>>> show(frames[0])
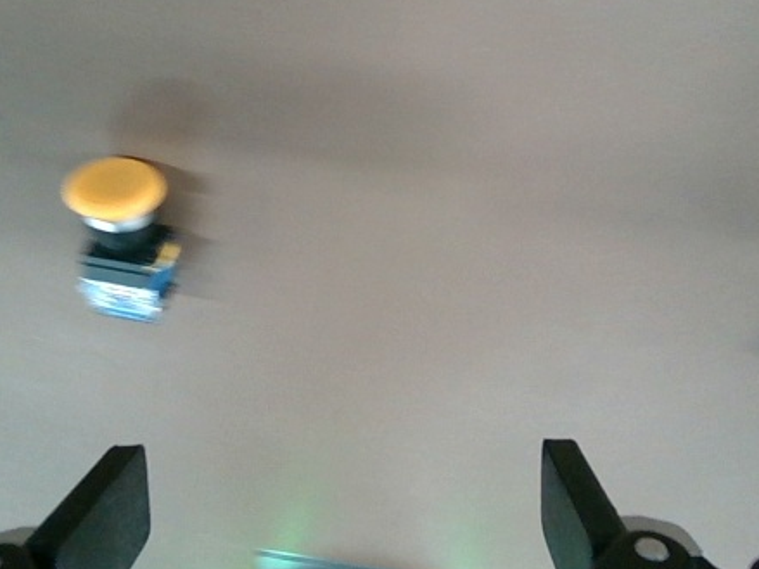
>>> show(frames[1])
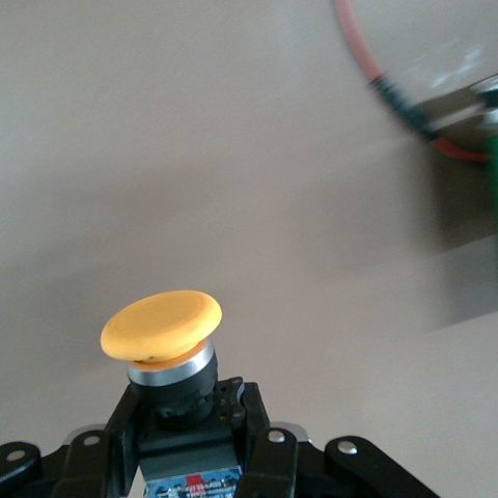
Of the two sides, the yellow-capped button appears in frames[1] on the left.
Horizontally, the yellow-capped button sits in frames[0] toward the left.
